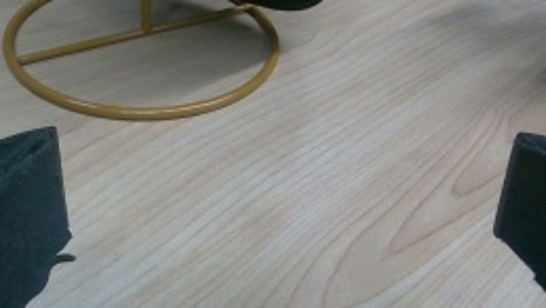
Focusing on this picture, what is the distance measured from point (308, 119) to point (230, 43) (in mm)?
80

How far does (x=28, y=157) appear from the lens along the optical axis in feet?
0.243

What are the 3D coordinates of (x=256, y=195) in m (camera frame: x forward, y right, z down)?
(0.194, -0.008, 0.017)

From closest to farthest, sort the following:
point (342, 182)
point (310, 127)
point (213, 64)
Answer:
point (342, 182), point (310, 127), point (213, 64)

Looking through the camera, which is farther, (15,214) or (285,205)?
(285,205)

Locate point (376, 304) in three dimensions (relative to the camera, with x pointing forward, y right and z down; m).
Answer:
(0.166, 0.036, 0.053)

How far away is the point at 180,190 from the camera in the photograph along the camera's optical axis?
189mm

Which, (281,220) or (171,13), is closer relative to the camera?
(281,220)

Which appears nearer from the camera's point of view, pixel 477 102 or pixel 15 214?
pixel 15 214

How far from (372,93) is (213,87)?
0.089 metres

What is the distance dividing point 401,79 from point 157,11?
6.38 inches

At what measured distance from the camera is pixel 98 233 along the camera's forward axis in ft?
0.551

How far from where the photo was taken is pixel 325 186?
203 millimetres

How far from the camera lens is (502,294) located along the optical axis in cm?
17.8

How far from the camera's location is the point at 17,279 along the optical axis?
71 millimetres

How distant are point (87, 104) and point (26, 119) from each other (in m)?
0.028

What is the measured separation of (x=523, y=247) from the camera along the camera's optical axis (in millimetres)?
89

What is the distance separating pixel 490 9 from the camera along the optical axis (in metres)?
0.369

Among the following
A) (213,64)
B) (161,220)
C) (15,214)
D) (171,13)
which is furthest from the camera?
(171,13)

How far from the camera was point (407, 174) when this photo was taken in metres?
0.217

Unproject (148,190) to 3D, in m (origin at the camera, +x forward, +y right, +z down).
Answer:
(0.186, -0.052, 0.015)

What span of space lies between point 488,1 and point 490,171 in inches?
8.61

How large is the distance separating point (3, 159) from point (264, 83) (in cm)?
19.1
